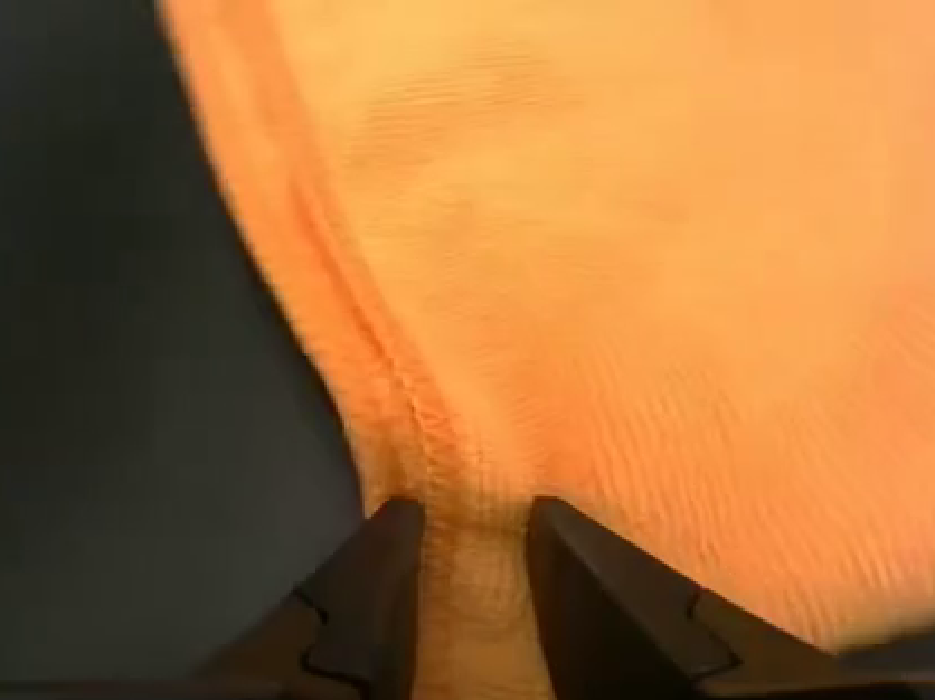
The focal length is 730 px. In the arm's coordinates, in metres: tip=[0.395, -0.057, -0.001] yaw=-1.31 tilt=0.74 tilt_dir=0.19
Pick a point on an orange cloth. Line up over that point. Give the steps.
Orange cloth: pixel (685, 247)
Where the gripper would land: (477, 535)
Error right in the image ≈ 0.036 m
Error up in the image ≈ 0.047 m
Image right, in the arm's axes = (cos(yaw), sin(yaw)) = (cos(-1.31), sin(-1.31)) = (0.258, -0.966)
Image up, in the arm's axes = (-sin(yaw), cos(yaw)) = (0.966, 0.258)
Move = error right × image right + error up × image up = 0.036 × (0.258, -0.966) + 0.047 × (0.966, 0.258) = (0.055, -0.023) m
Goal = tip + move = (0.395, -0.057) + (0.055, -0.023) = (0.450, -0.080) m
Length of the move = √(0.055² + (-0.023)²) = 0.060 m
Lined up before the move (within 0.02 m)? 0.060 ≥ 0.02, so no
